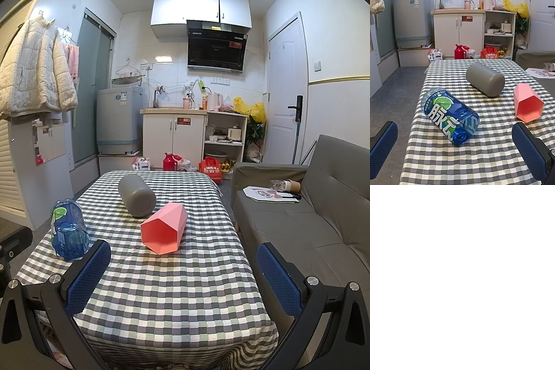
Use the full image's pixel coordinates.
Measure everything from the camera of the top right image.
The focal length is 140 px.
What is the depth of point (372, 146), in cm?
7.0
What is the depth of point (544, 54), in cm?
101.4
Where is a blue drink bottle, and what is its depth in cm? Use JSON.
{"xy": [451, 115], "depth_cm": 22.0}
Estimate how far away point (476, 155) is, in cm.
21.6
